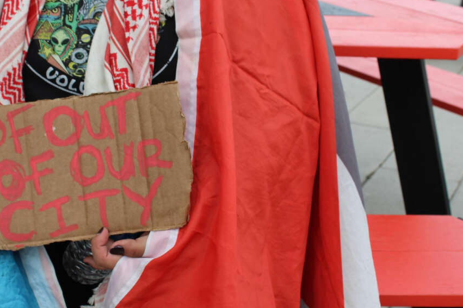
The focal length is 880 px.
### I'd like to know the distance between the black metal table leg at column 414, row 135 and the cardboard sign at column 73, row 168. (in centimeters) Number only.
124.0

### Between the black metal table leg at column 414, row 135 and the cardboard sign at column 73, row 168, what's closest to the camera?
cardboard sign

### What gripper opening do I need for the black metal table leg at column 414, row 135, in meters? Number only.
0.118

